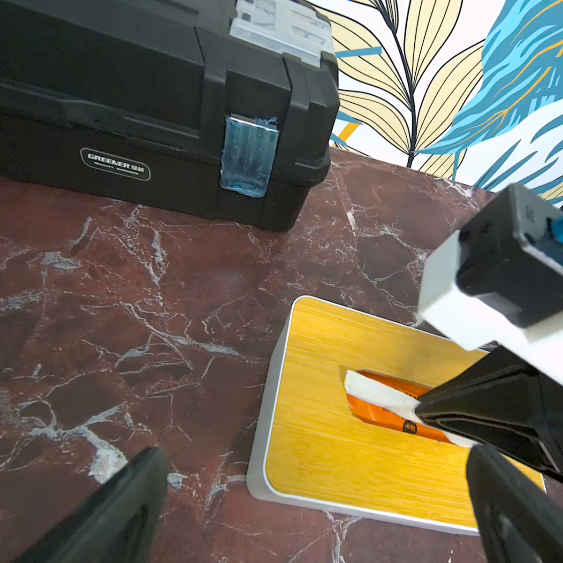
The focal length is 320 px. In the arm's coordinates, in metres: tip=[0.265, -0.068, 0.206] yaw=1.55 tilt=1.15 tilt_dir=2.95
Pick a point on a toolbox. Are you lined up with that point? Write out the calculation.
Toolbox: at (87, 97)
Going straight down, the gripper lands at: (224, 506)
Offset right in the picture ≈ -0.169 m
Offset up in the picture ≈ 0.251 m
Picture right, in the arm's axes = (cos(yaw), sin(yaw)) = (cos(1.55), sin(1.55)) = (0.021, 1.000)
Picture up, in the arm's axes = (-sin(yaw), cos(yaw)) = (-1.000, 0.021)
Move = offset right × picture right + offset up × picture up = -0.169 × (0.021, 1.000) + 0.251 × (-1.000, 0.021) = (-0.255, -0.164) m
New position = tip + move = (0.265, -0.068) + (-0.255, -0.164) = (0.010, -0.232) m
Length of the move = √((-0.255)² + (-0.164)²) = 0.303 m
Lined up (within 0.02 m)? 0.303 ≥ 0.02, so no
